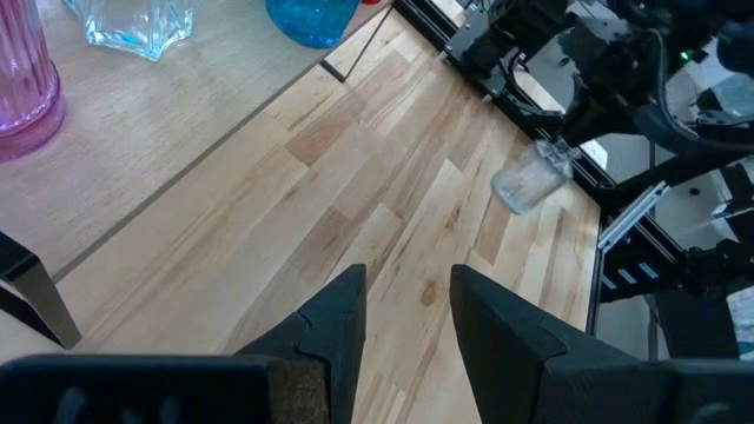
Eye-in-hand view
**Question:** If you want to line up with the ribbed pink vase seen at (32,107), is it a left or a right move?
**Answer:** To center on the ribbed pink vase seen at (32,107), the arm must translate left.

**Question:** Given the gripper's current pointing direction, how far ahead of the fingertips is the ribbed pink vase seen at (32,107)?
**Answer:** In the pointing direction, the distance still to close between the jaws and the ribbed pink vase seen at (32,107) is 2.8 inches.

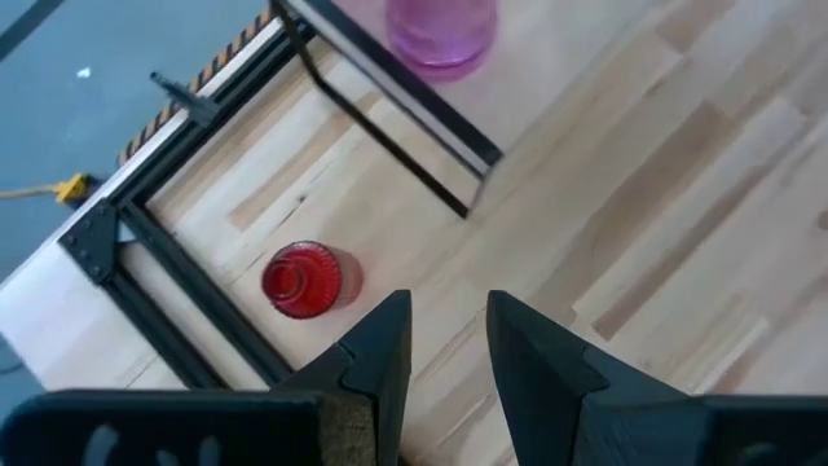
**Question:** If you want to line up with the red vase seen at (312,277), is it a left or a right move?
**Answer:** To center on the red vase seen at (312,277), the arm must translate left.

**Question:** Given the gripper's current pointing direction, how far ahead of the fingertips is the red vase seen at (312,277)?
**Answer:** In the pointing direction, the distance still to close between the jaws and the red vase seen at (312,277) is 6.6 inches.

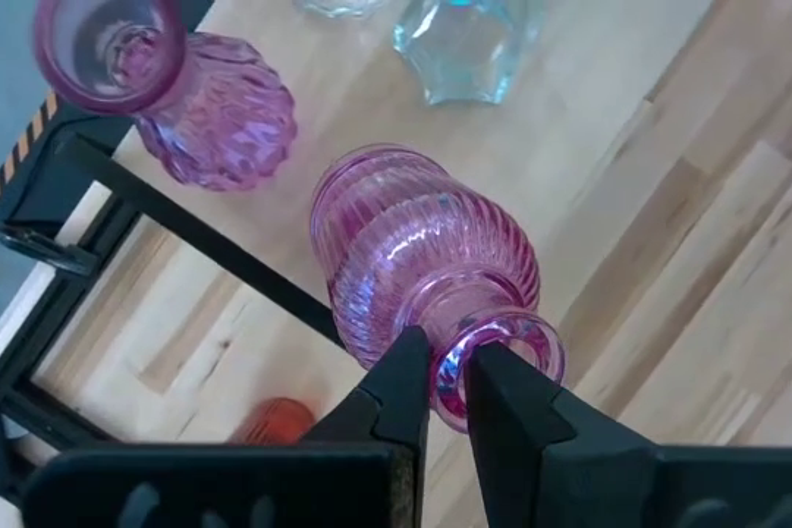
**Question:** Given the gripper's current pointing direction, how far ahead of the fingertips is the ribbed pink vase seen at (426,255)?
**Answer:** In the pointing direction, the distance still to close between the jaws and the ribbed pink vase seen at (426,255) is 0.4 inches.

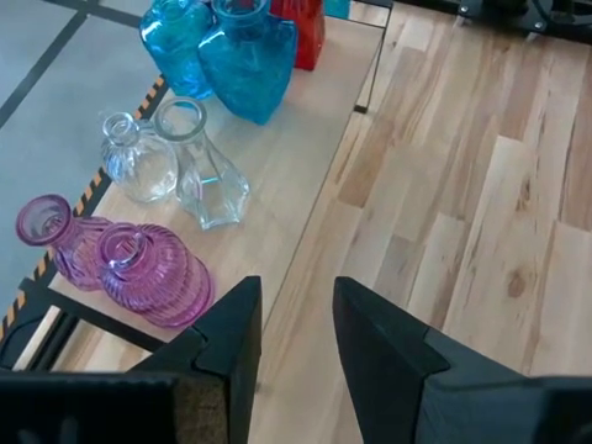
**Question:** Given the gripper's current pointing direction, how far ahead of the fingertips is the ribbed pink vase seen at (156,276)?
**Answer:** In the pointing direction, the distance still to close between the jaws and the ribbed pink vase seen at (156,276) is 5.1 inches.

